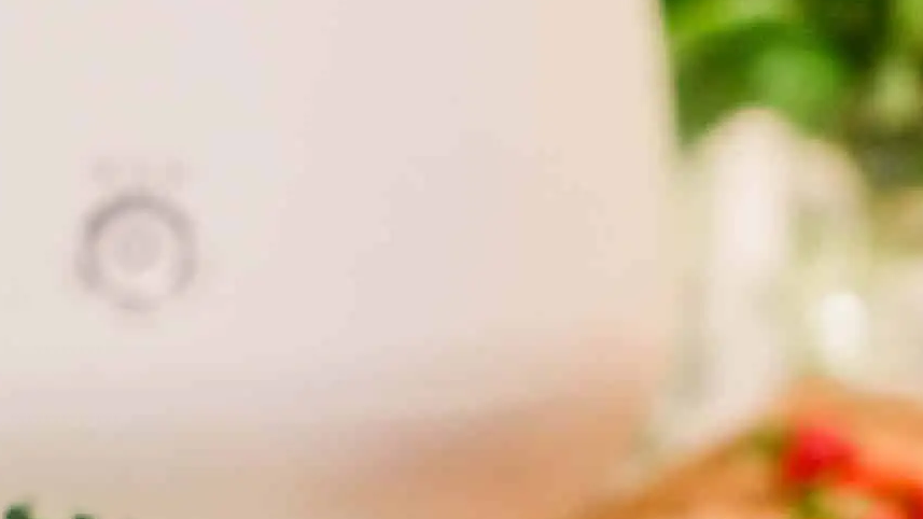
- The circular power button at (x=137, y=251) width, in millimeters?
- 33 mm
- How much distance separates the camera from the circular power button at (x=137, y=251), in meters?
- 0.940 m
